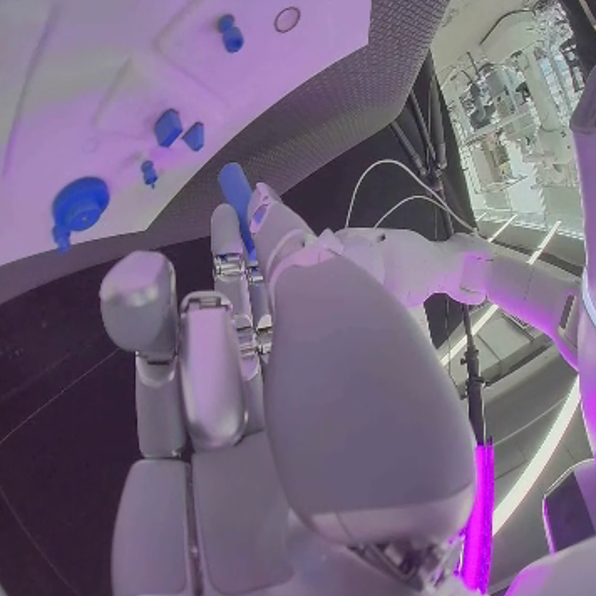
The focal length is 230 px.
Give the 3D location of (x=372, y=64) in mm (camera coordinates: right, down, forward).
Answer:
(102, -264, 243)

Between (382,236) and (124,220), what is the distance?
14.67 inches

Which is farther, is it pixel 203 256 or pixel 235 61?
pixel 203 256

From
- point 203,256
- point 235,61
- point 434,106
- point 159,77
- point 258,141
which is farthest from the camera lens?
point 203,256

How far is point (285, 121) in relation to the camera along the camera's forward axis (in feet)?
0.979

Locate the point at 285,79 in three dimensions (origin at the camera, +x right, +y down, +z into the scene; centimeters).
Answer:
(-1.6, -19.0, 20.4)

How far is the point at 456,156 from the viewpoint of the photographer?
1196 millimetres

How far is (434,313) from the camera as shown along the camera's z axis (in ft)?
3.747

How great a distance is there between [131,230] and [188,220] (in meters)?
0.147

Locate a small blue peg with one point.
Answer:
(235, 186)

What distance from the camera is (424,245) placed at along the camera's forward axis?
0.336 m

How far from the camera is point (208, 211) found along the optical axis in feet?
1.530

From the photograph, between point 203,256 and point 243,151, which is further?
point 203,256

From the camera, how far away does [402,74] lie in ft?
0.960

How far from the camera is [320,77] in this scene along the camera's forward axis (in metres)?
0.231

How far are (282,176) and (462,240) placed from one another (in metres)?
0.435

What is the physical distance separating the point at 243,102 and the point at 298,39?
0.081m

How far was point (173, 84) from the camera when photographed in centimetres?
13.0
